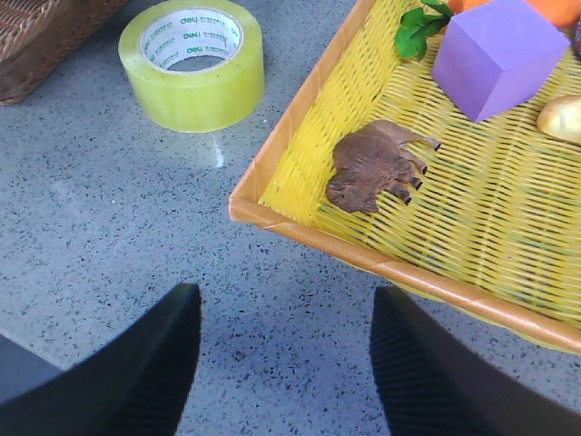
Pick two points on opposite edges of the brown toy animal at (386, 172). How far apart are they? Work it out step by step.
True span: about 6.1 cm
Edge pixels: (335, 148), (418, 188)
Span in pixels = sqrt((418 - 335)^2 + (188 - 148)^2) = 92 px
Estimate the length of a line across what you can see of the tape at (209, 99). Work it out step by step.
True span: about 10.3 cm
Edge pixels: (123, 65), (262, 65)
Span in pixels = 262 - 123 = 139 px
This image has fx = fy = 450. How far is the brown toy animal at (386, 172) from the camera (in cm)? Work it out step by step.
Distance = focal length * true span / span in pixels = 450 * 6.1 / 92 = 29.8 cm
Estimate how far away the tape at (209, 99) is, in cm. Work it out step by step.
Distance = focal length * true span / span in pixels = 450 * 10.3 / 139 = 33.3 cm
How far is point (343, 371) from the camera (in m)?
0.255
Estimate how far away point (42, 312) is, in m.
0.278
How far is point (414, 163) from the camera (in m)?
0.301
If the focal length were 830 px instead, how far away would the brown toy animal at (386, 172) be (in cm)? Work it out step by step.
Distance = focal length * true span / span in pixels = 830 * 6.1 / 92 = 55.0 cm
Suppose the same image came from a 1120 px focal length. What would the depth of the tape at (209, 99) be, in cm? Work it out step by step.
Distance = focal length * true span / span in pixels = 1120 * 10.3 / 139 = 83.0 cm
